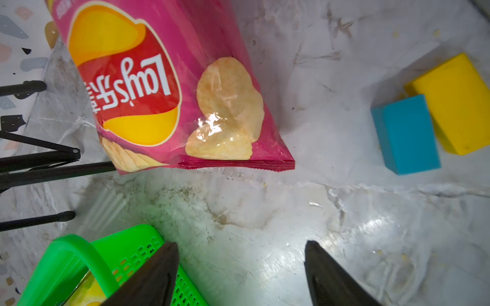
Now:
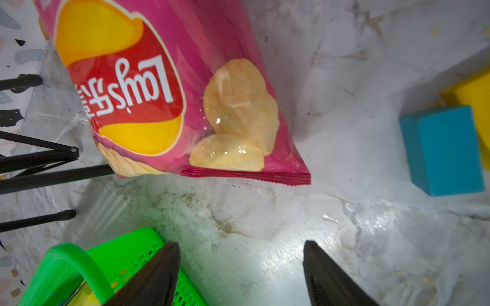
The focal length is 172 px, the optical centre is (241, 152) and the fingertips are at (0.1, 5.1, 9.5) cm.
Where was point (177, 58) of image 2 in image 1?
[174, 56]
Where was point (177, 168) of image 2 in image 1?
[174, 159]
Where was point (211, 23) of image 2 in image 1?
[203, 27]
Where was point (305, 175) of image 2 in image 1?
[290, 161]
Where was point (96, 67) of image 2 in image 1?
[104, 65]
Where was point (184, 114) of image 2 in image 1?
[180, 106]
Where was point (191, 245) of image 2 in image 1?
[188, 238]
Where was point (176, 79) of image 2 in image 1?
[173, 75]
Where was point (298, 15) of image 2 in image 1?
[280, 22]
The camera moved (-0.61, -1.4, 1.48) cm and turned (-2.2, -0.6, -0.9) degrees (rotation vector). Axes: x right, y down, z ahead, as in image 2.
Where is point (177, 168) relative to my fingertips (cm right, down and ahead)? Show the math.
In image 1: (174, 159)
Lens distortion: small
Corrected for the turn = (174, 159) rotated by (2.2, 0.6, 0.9) degrees = (176, 151)
Shift in y = 151 - 168 = -17 px
Pixels from centre = 151 - 152 = -1 px
Depth = (focal length * move down - pixels from centre * move ahead) / shift = (172 * (-1.4) - (-1) * 1.48) / (-17) = (-240.8 - (-1.48)) / (-17) = -239.32 / (-17) = 14.1 cm
Right of the camera = (x - centre x) * depth / focal length = (177 - 241) * 14.1 / 172 = -5.2 cm
Down from the camera = (y - centre y) * depth / focal length = (168 - 152) * 14.1 / 172 = 1.3 cm
From the fingertips = (right, down, depth) - fingertips = (-5.2, 1.3, 14.1) - (0.1, 5.1, 9.5) = (-5.3, -3.8, 4.6) cm
If I closed now, would that point be between the fingertips? no
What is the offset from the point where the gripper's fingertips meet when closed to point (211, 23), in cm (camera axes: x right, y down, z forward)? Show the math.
In image 1: (203, 27)
Lens distortion: small
Corrected for the turn = (203, 27) rotated by (2.2, 0.6, 0.9) degrees = (206, 16)
Shift in y = 16 - 23 = -7 px, too small to triangulate
Estimated depth: about 8.5 cm
Right of the camera: about -1.4 cm
Down from the camera: about -6.0 cm
From the fingertips = (right, down, depth) - fingertips = (-1.4, -6.0, 8.5) - (0.1, 5.1, 9.5) = (-1.5, -11.1, -1.0) cm
If I closed now, would that point be between the fingertips? no
